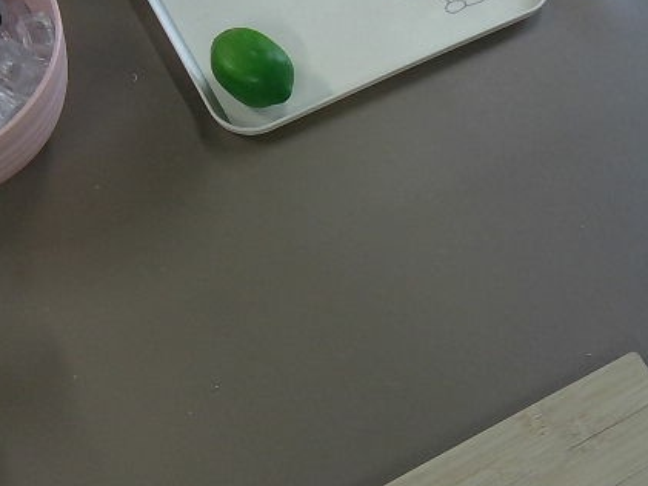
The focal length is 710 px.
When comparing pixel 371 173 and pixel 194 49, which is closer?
pixel 371 173

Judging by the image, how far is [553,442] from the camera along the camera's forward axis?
44.3 cm

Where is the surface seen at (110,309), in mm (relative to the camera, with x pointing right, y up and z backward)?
(-145, -45, -492)

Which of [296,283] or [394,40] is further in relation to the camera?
[394,40]

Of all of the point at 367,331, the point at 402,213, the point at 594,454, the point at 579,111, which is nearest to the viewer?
the point at 594,454

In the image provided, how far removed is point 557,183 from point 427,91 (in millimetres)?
125

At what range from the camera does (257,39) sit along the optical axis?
507 millimetres

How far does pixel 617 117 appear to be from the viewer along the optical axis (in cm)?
55.4

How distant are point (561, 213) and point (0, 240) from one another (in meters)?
0.402

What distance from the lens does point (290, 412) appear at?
0.465 metres

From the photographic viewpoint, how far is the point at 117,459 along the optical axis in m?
0.454

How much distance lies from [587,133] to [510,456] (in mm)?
259

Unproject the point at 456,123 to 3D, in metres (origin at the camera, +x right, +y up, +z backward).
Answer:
(0.103, 0.093, -0.550)

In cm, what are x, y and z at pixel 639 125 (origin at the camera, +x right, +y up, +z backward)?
(24.8, 9.3, -55.0)

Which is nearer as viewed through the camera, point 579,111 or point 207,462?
point 207,462

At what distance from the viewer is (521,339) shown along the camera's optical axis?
1.585ft

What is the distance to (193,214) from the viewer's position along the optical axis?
0.520 m

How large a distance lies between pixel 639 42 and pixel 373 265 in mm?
303

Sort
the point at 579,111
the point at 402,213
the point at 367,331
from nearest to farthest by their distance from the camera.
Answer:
the point at 367,331
the point at 402,213
the point at 579,111

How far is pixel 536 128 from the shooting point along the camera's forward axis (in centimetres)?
54.9

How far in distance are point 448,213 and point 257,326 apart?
161 millimetres

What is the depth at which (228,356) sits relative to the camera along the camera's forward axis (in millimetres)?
479

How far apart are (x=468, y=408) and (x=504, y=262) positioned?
0.355 feet
